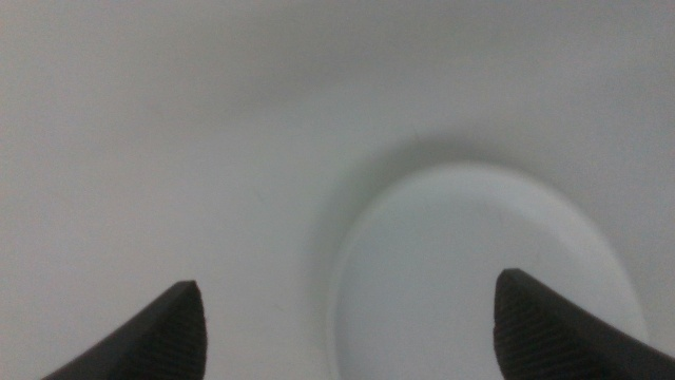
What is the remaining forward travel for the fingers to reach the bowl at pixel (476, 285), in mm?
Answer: I'd say 153 mm.
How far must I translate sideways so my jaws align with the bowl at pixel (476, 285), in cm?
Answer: I'd say 8.2 cm right.
